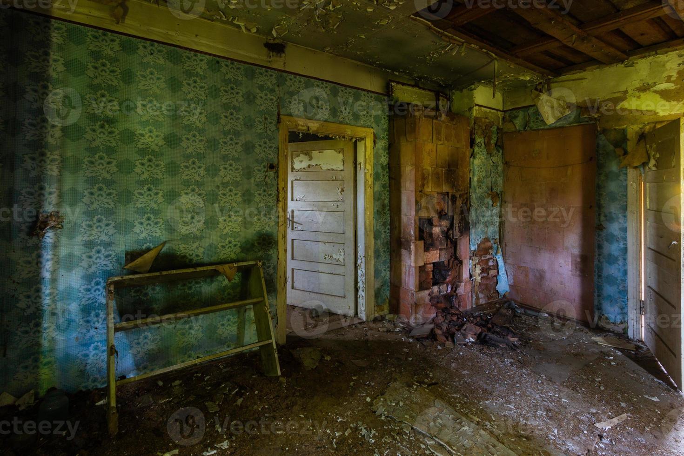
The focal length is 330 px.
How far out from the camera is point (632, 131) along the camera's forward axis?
2.99 m

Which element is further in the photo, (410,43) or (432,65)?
(432,65)

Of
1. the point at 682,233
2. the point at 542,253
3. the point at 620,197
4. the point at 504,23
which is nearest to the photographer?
the point at 682,233

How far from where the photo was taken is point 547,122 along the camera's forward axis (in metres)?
3.61

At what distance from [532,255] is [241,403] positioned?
345cm

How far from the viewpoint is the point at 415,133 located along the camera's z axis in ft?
10.7

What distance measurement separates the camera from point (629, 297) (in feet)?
10.0

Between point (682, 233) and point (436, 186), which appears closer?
point (682, 233)

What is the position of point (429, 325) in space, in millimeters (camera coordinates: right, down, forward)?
(890, 985, 3338)

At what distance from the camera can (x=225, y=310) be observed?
250 centimetres

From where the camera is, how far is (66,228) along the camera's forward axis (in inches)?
79.6

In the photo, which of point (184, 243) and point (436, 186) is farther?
point (436, 186)

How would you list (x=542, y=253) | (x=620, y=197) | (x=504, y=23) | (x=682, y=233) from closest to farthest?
(x=682, y=233) < (x=504, y=23) < (x=620, y=197) < (x=542, y=253)

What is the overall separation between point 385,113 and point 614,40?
202 cm

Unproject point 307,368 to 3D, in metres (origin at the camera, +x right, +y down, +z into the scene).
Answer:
(-0.27, 1.07, 2.52)

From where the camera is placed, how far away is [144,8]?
2205mm

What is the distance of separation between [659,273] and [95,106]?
4.17 m

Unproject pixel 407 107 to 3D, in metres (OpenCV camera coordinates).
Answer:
(0.71, -1.30, 3.54)

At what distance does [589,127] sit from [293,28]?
3019 mm

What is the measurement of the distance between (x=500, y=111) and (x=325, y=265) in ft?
9.42

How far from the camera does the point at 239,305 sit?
233 centimetres

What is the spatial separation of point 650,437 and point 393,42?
3.17 metres

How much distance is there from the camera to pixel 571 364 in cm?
261
